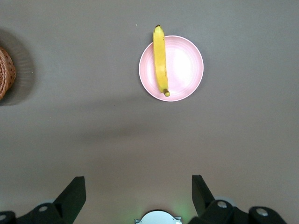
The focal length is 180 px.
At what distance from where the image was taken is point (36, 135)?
644 millimetres

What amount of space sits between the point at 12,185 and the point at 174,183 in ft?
2.073

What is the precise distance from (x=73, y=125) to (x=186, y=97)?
401 mm

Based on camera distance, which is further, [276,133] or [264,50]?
[276,133]

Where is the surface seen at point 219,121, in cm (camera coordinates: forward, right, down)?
(60.7, 23.1, 3.1)

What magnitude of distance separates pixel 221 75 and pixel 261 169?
37.6 centimetres

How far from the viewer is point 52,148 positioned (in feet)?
2.152

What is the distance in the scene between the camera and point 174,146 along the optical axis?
0.635m

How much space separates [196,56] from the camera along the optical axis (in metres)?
0.544

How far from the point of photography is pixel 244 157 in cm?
63.6

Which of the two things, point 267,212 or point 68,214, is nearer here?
point 267,212

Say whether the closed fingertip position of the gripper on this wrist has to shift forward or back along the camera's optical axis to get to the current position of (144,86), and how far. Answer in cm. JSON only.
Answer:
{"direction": "forward", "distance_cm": 39.5}

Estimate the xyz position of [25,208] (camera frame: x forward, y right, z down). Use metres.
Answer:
(0.727, -0.507, 0.390)

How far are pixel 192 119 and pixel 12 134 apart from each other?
0.643 metres

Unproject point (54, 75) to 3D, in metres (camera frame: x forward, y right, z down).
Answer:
(0.588, -0.317, -0.124)

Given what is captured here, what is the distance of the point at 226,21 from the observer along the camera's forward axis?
53.0 cm

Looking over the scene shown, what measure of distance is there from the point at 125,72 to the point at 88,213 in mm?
581

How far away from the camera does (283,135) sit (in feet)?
2.004

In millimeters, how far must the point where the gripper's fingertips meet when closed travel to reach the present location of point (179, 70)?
454

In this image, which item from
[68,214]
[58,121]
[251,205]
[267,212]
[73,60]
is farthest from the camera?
[251,205]

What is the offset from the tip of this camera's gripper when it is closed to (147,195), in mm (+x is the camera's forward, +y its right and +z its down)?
(525, -3, 255)

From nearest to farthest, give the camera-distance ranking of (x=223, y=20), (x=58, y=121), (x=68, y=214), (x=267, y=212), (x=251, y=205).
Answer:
1. (x=267, y=212)
2. (x=68, y=214)
3. (x=223, y=20)
4. (x=58, y=121)
5. (x=251, y=205)

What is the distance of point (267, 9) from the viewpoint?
51.8 cm

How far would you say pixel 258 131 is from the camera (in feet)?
2.001

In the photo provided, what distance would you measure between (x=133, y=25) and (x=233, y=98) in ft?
1.288

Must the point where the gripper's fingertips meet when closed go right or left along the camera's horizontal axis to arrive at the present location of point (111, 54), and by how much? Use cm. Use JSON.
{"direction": "left", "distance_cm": 11.2}
